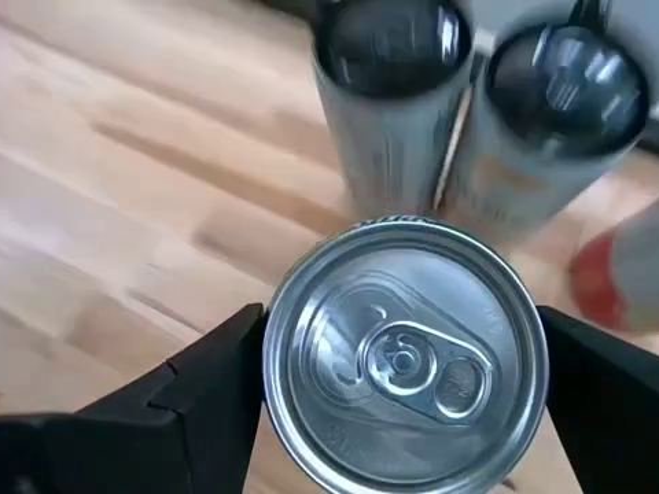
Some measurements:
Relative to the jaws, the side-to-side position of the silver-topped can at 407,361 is 0.3 cm to the left.
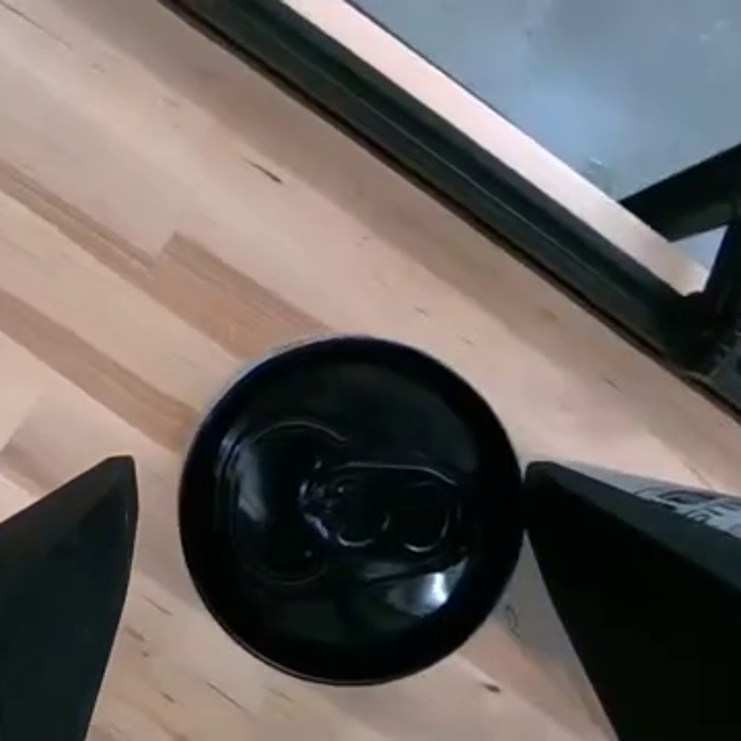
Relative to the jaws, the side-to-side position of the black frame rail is 13.8 cm to the right.
